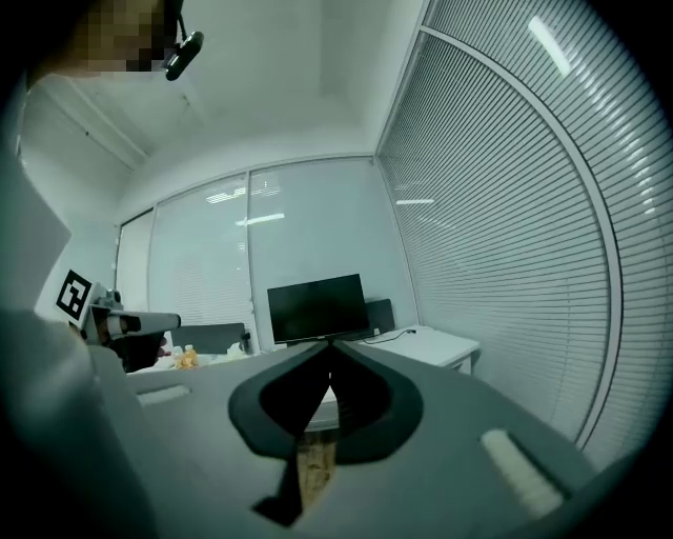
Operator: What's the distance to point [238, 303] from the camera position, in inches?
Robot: 41.0 in
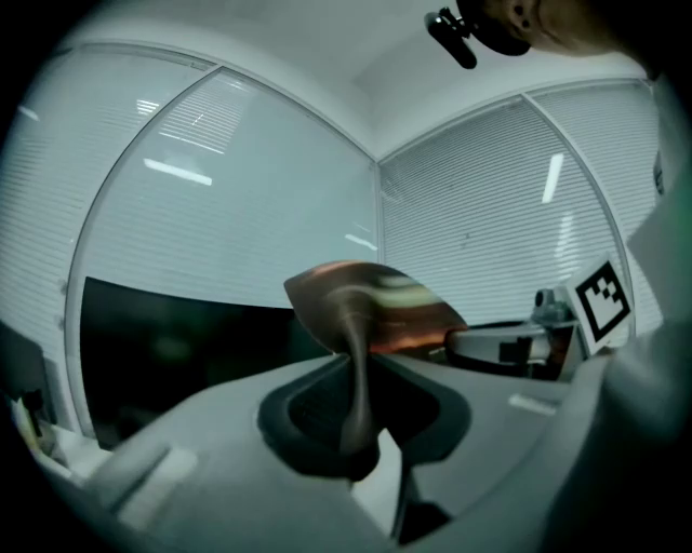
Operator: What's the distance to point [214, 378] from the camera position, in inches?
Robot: 8.9 in
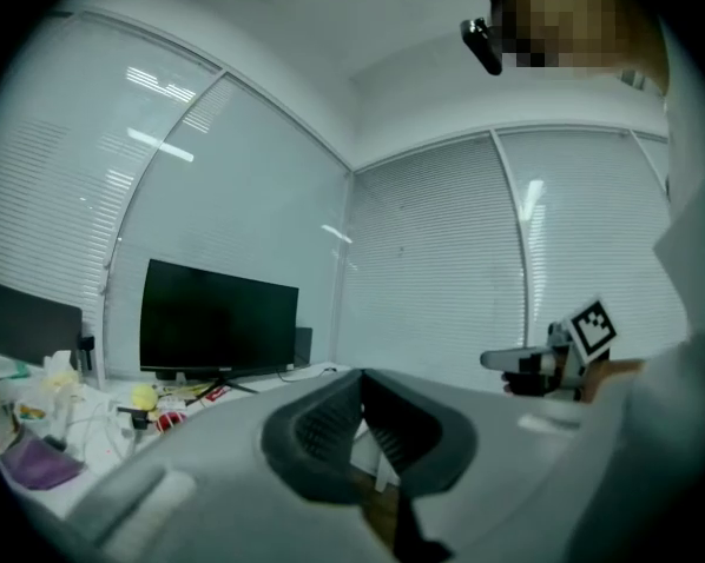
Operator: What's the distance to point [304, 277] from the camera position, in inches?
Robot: 40.9 in
